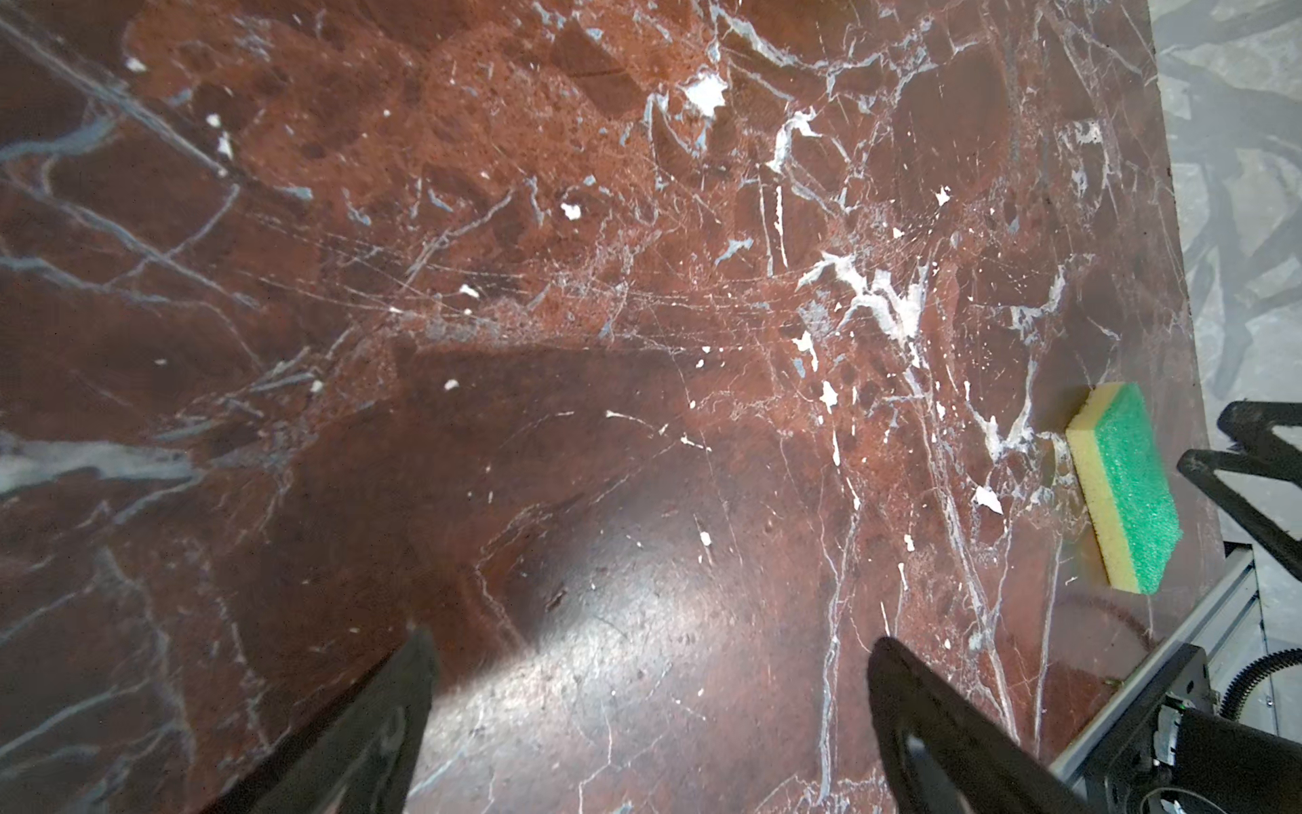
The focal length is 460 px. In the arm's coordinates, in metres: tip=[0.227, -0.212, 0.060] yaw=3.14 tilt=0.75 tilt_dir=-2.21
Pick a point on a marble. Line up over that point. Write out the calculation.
Marble: pixel (585, 334)
Where the gripper would land: (567, 600)
Error right in the image ≈ 0.004 m
Error up in the image ≈ 0.077 m
Image right, in the arm's axes = (cos(yaw), sin(yaw)) = (cos(3.14), sin(3.14)) = (-1.000, 0.002)
Image up, in the arm's axes = (-sin(yaw), cos(yaw)) = (-0.002, -1.000)
Move = error right * image right + error up * image up = 0.004 * (-1.000, 0.002) + 0.077 * (-0.002, -1.000) = (-0.004, -0.077) m
New position = tip + move = (0.227, -0.212) + (-0.004, -0.077) = (0.223, -0.289) m
Length of the move = sqrt((-0.004)^2 + (-0.077)^2) = 0.077 m
Lined up before moving (within 0.02 m)? 0.077 >= 0.02, so no
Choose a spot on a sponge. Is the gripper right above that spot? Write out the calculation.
Sponge: pixel (1109, 431)
Where the gripper would land: (567, 600)
Error right in the image ≈ 0.348 m
Error up in the image ≈ 0.056 m
Image right, in the arm's axes = (cos(yaw), sin(yaw)) = (cos(3.14), sin(3.14)) = (-1.000, 0.002)
Image up, in the arm's axes = (-sin(yaw), cos(yaw)) = (-0.002, -1.000)
Move = error right * image right + error up * image up = 0.348 * (-1.000, 0.002) + 0.056 * (-0.002, -1.000) = (-0.348, -0.055) m
New position = tip + move = (0.227, -0.212) + (-0.348, -0.055) = (-0.121, -0.267) m
Length of the move = sqrt((-0.348)^2 + (-0.055)^2) = 0.352 m
Lined up (within 0.02 m)? 0.352 >= 0.02, so no
